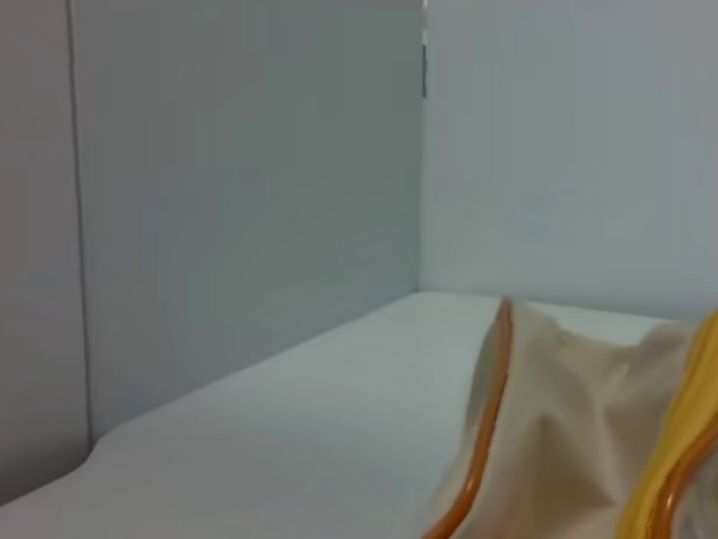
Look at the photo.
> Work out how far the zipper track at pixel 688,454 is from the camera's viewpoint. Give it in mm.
207 mm
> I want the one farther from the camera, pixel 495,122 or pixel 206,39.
pixel 495,122
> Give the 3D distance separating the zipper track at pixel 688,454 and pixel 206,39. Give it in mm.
443 mm
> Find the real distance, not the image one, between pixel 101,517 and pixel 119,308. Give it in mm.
131 mm
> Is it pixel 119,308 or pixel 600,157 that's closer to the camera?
pixel 119,308
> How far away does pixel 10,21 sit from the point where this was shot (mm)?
458 mm
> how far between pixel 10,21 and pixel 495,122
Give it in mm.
450 mm
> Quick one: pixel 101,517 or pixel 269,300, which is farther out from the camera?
pixel 269,300
